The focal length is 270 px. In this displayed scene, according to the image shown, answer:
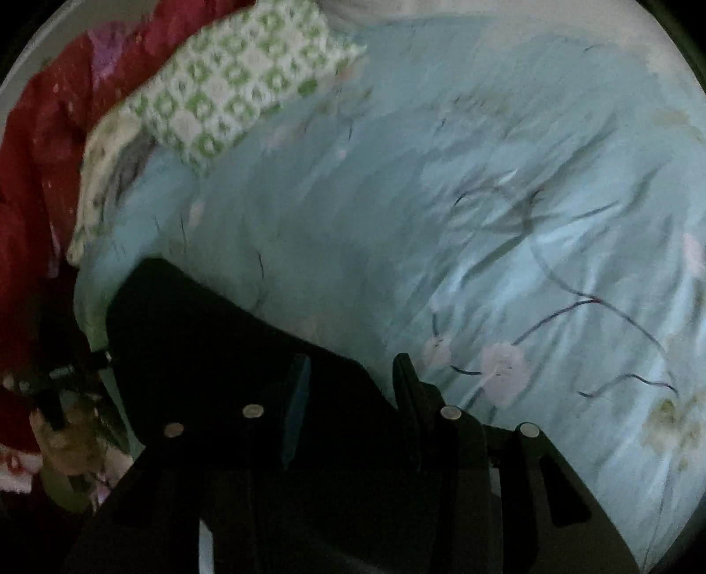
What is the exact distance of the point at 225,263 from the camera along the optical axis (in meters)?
0.227

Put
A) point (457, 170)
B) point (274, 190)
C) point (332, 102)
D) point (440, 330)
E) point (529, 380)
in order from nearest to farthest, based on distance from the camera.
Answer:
1. point (529, 380)
2. point (440, 330)
3. point (457, 170)
4. point (274, 190)
5. point (332, 102)

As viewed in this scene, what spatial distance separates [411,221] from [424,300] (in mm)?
53

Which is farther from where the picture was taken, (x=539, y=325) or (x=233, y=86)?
(x=233, y=86)

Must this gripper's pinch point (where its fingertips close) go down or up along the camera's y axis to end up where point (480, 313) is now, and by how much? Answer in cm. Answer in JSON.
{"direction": "up", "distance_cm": 2.7}

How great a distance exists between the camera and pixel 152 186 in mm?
328

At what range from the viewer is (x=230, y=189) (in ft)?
0.881

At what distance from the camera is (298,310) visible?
173 mm

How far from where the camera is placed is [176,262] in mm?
262

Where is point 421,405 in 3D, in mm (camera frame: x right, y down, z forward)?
(23, 37, 83)

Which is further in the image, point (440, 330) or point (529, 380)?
point (440, 330)

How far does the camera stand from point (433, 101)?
20.5 cm

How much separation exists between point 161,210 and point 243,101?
20.4 centimetres

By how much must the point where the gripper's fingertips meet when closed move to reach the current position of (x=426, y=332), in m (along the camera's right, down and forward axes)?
(0.037, -0.017, 0.005)

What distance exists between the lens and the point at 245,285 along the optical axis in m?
0.203

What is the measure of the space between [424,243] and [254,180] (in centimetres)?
20.2

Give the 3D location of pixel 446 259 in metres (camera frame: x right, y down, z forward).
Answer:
(0.053, -0.019, 0.144)

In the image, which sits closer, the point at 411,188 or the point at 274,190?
the point at 411,188

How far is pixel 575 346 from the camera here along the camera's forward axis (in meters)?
0.097

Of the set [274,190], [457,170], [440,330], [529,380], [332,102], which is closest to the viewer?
[529,380]

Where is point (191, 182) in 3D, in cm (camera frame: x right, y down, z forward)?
(-25.3, -17.7, 35.6)

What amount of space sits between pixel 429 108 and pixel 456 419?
24.9 cm

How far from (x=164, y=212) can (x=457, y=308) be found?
15.94 inches

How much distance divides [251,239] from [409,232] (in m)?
0.138

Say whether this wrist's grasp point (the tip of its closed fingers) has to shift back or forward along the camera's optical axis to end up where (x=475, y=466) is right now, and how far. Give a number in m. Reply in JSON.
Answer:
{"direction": "back", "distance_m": 0.076}

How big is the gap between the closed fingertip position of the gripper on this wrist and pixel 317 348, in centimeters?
3.3

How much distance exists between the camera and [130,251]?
11.94 inches
